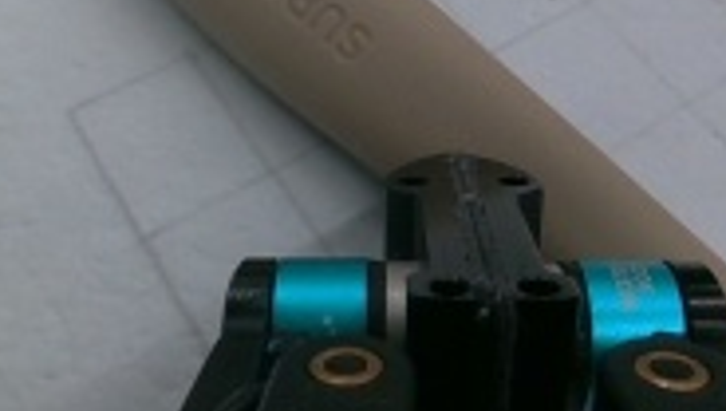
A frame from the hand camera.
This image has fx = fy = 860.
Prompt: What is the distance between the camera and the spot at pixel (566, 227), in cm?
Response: 10

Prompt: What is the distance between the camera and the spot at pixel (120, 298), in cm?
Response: 11

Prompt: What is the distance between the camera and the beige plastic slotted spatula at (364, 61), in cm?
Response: 11

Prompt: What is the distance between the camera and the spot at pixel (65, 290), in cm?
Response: 11

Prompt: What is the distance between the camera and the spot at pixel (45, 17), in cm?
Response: 13

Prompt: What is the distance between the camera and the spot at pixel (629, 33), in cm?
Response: 14

